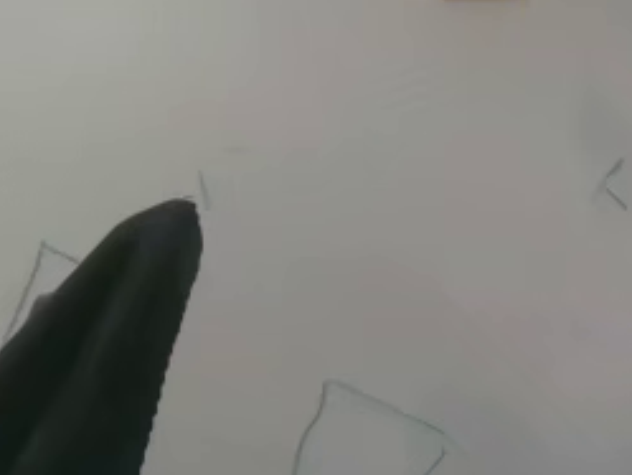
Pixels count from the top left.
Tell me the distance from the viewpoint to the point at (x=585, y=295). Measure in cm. From the viewpoint of this photo, the point at (x=585, y=295) is 29.4 cm away.
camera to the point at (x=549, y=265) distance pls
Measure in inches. The estimated depth of the point at (x=549, y=265) from the camera is 11.6 in.
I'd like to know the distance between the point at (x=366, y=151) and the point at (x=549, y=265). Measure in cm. The point at (x=549, y=265) lies at a distance from the point at (x=366, y=151) of about 7.9 cm.
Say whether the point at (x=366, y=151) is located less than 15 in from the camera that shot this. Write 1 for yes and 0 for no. 1
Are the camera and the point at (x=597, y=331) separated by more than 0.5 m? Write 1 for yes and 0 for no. 0
